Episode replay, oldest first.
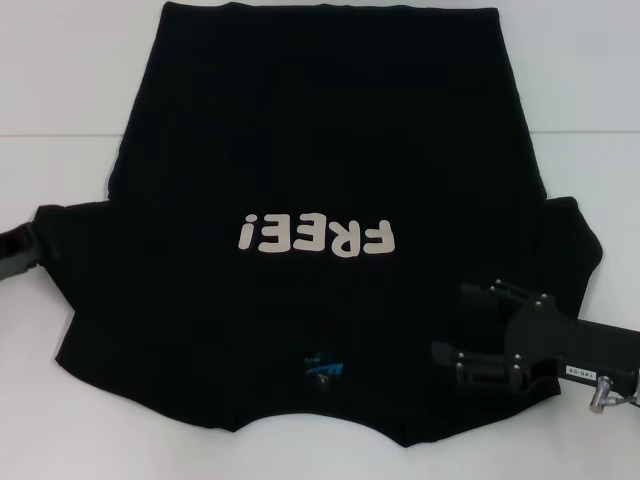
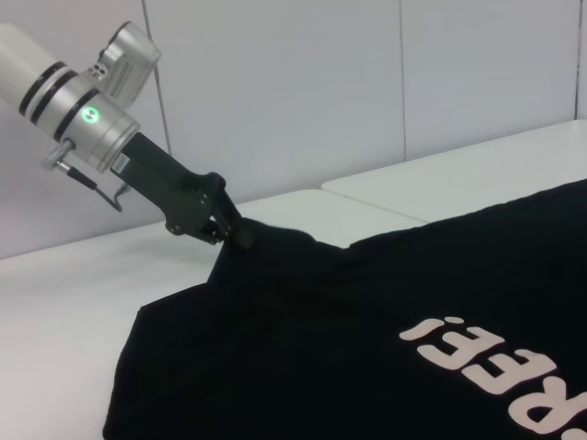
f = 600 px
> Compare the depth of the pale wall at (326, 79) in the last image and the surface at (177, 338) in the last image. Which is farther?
the pale wall at (326, 79) in the last image
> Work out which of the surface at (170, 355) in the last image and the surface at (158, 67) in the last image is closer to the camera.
the surface at (170, 355) in the last image
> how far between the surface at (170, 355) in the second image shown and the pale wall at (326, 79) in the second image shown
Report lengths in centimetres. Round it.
approx. 56 centimetres
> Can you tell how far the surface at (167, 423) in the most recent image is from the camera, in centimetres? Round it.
approx. 37 centimetres
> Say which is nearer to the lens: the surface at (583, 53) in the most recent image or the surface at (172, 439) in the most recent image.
the surface at (172, 439) in the most recent image
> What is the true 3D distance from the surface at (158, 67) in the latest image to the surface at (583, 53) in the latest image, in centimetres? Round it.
approx. 79 centimetres
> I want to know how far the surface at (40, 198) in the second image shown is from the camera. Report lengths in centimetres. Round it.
approx. 74 centimetres
